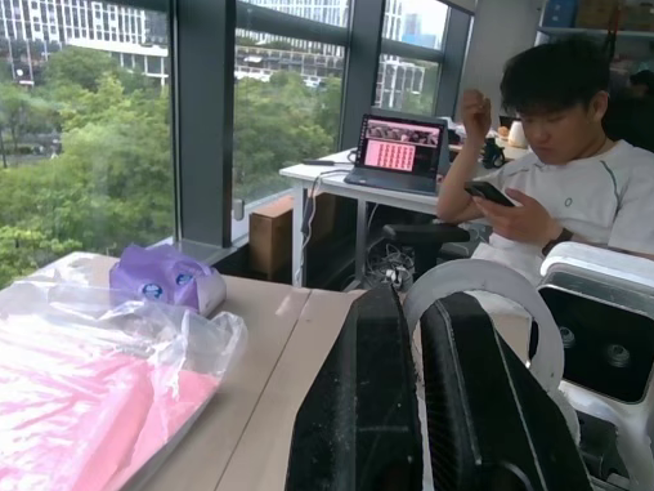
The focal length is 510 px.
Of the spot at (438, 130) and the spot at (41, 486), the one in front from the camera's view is the spot at (41, 486).
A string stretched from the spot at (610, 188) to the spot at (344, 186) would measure 75.9cm.
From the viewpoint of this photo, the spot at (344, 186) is 155.9cm away.
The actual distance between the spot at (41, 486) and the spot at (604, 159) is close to 109.1cm.
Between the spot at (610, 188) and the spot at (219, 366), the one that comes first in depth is the spot at (219, 366).
